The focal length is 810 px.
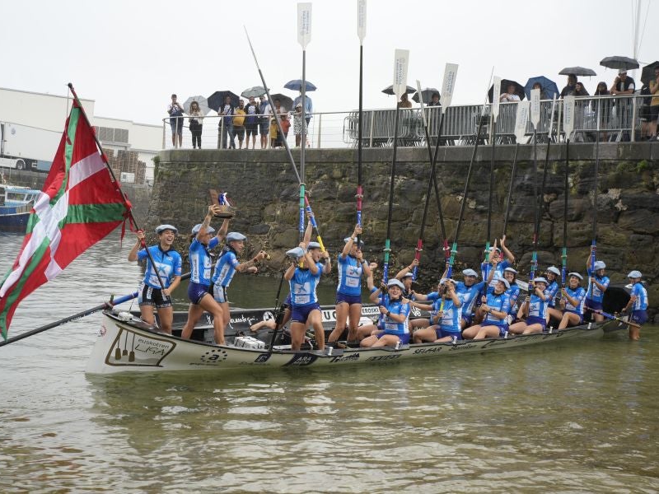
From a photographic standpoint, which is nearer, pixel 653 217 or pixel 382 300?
pixel 382 300

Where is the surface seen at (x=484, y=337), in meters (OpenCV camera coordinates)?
(2.73, 1.59, 14.30)

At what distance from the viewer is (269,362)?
11873 mm

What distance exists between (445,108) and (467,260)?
18.3ft

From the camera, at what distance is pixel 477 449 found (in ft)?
29.0

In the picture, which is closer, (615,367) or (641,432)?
(641,432)

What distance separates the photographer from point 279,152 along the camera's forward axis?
77.2 feet

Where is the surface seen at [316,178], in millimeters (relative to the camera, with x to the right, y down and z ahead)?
(-356, -1917, 22659)

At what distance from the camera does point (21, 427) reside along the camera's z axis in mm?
8943

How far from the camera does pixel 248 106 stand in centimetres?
2500

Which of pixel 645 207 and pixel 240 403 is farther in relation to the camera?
pixel 645 207

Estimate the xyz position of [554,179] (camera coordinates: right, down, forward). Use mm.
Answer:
(5236, -1579, 18859)

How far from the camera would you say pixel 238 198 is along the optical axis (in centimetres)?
2445

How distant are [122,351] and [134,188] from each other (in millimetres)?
41169

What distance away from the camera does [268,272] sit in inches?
932

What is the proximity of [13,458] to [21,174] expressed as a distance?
41245mm

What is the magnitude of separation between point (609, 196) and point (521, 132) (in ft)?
8.38

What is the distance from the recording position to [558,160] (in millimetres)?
18843

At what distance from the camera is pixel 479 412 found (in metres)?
10.4

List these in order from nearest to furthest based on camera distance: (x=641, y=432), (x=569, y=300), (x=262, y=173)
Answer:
(x=641, y=432)
(x=569, y=300)
(x=262, y=173)

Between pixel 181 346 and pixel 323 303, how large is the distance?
8538 millimetres

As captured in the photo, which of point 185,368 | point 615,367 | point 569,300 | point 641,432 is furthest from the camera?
point 569,300

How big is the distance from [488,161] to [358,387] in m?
9.74
